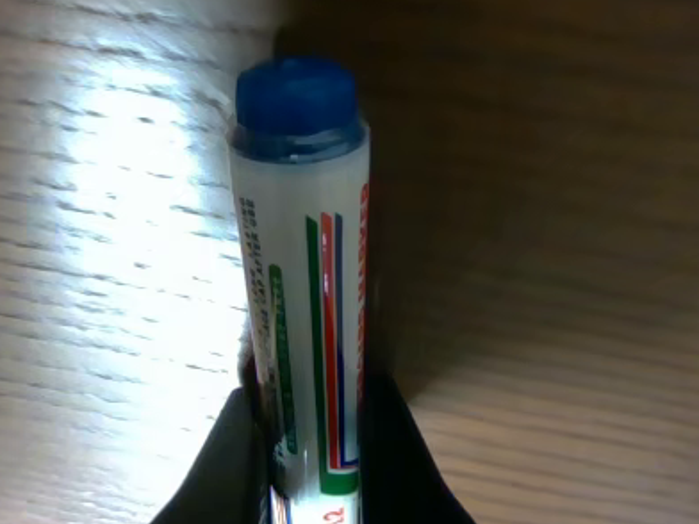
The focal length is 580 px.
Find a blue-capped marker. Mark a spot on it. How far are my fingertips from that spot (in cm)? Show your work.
Where the fingertips would meet: at (305, 429), depth ≈ 9.5 cm
Blue-capped marker: at (305, 237), depth ≈ 6.1 cm
Forward = object depth − fingertip depth = 6.1 − 9.5 = -3.4 cm
Right of the fingertips ≈ 0.0 cm
Down from the fingertips ≈ -3.3 cm
Straight-line distance = √(forward² + right² + down²) = √((-3.4)² + 0.0² + (-3.3)²) = 4.7 cm
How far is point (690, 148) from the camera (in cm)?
7.1
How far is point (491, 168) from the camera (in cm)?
7.4
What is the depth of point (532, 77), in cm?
6.8
